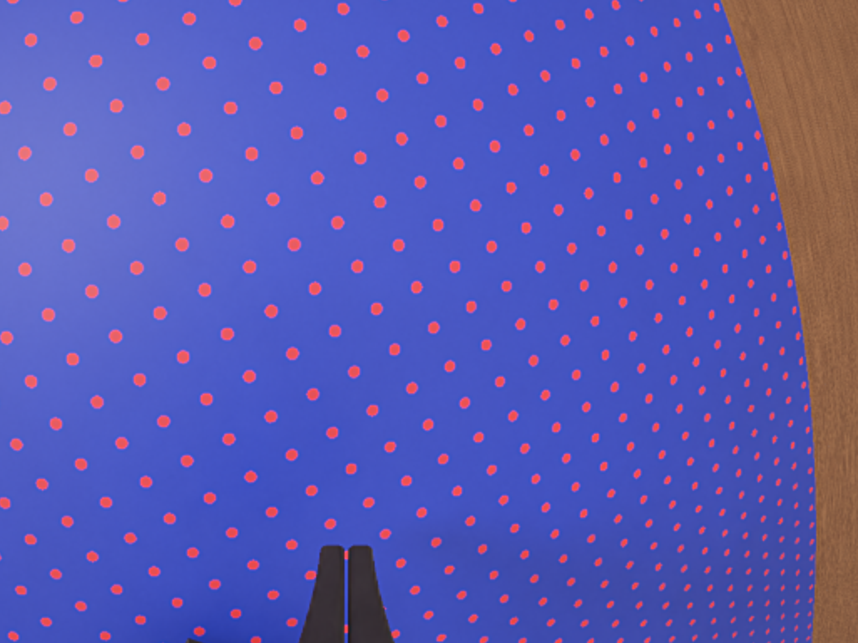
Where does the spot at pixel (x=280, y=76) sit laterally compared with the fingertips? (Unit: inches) Something like 0.7 in to the left.
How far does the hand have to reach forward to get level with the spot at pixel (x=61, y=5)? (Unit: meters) The spot at pixel (x=61, y=5): 0.007 m.
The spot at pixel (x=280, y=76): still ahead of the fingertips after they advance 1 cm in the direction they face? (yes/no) Yes.
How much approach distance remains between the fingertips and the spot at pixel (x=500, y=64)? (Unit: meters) About 0.043 m, forward only.
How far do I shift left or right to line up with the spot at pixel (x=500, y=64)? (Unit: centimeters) It's 4.8 cm to the right.
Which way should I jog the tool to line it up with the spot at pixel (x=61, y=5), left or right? Should be left.
